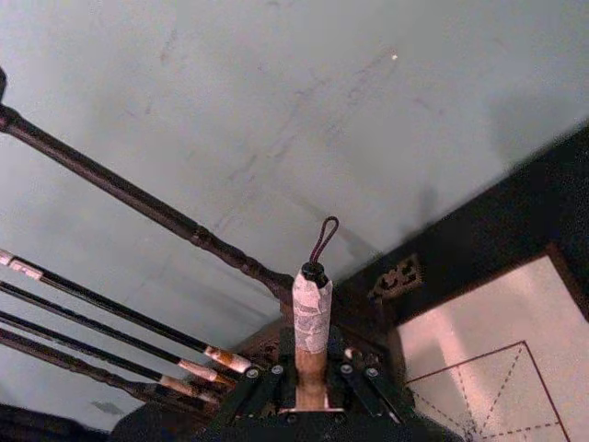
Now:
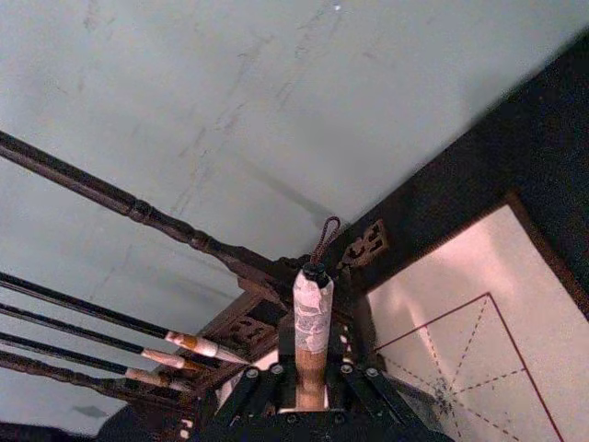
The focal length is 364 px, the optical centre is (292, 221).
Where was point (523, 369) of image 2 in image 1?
[557, 423]
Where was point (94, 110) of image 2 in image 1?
[156, 132]
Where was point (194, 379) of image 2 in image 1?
[223, 392]
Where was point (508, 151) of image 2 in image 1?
[550, 202]
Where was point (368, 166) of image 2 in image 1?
[407, 201]
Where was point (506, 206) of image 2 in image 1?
[546, 257]
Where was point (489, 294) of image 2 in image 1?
[524, 342]
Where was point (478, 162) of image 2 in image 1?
[518, 209]
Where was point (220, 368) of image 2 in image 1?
hidden
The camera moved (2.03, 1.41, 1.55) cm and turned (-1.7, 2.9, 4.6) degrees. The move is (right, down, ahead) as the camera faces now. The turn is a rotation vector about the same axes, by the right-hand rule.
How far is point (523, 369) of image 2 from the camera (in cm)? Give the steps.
Match in image 1: (557, 423)
Lens distortion: small
With the camera's turn undone = (557, 423) rotated by (1.7, -2.9, -4.6) degrees = (540, 382)
Disparity in x = 540 - 523 = 17 px
Pixels from centre = 540 - 292 = 248 px
Depth = (focal length * move right - pixels from centre * move ahead) / disparity = (364 * 2.03 - 248 * 1.55) / 17 = (738.92 - 384.4) / 17 = 354.52 / 17 = 20.9 cm
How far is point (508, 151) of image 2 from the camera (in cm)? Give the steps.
Match in image 1: (550, 202)
Lens distortion: small
With the camera's turn undone = (550, 202) rotated by (1.7, -2.9, -4.6) degrees = (521, 173)
Disparity in y = 173 - 151 = 22 px
Pixels from centre = 173 - 221 = -48 px
Depth = (focal length * move down - pixels from centre * move ahead) / disparity = (364 * 1.41 - (-48) * 1.55) / 22 = (513.24 - (-74.4)) / 22 = 587.64 / 22 = 26.7 cm
